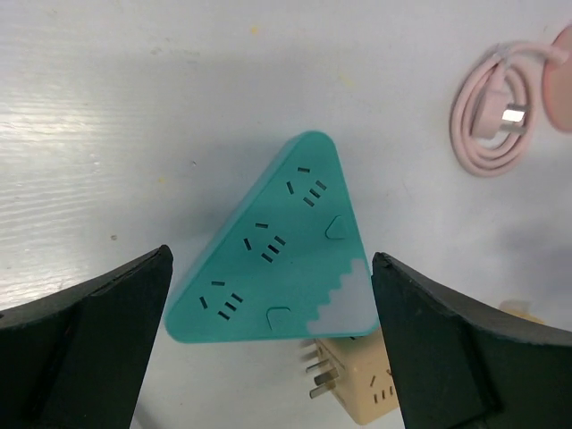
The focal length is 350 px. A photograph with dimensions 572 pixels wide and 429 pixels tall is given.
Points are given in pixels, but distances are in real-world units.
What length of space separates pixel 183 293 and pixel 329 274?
87 mm

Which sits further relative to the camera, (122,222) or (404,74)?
(404,74)

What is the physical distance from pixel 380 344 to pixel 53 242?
0.682 feet

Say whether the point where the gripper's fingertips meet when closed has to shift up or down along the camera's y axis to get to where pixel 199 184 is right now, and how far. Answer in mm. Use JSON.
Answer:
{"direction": "up", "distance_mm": 38}

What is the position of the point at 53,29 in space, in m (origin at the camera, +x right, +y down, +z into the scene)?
(-0.119, -0.096, 0.178)

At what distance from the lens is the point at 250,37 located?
0.707 feet

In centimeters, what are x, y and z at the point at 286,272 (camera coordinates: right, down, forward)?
(0.1, 3.3, 21.1)

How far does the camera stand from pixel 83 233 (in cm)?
19.9

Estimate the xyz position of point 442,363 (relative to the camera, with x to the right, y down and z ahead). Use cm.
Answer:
(3.8, 3.6, 8.4)

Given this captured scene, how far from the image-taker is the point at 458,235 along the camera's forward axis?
12.34 inches

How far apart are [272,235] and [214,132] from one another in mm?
74

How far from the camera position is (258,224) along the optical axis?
20.5 centimetres

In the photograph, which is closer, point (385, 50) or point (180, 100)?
point (180, 100)

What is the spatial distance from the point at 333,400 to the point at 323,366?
0.05 metres

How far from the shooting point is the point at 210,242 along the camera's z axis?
0.22m

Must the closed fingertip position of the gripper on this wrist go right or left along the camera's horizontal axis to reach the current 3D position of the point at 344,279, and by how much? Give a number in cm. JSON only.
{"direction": "right", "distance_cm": 4.3}

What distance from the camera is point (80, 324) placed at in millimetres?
83

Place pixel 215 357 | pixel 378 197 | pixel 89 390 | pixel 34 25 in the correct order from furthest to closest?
pixel 378 197
pixel 215 357
pixel 34 25
pixel 89 390

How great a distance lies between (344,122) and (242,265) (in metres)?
0.13

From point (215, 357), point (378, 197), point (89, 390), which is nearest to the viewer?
point (89, 390)

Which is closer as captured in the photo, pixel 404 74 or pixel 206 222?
pixel 206 222

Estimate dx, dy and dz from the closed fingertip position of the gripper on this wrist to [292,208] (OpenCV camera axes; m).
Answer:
(0.011, -0.023, 0.060)

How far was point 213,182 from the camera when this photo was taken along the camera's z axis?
0.730 ft

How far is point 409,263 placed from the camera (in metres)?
0.30

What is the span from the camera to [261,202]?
8.06 inches

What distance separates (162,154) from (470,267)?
0.942ft

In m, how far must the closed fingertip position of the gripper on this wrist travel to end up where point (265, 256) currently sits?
0.06
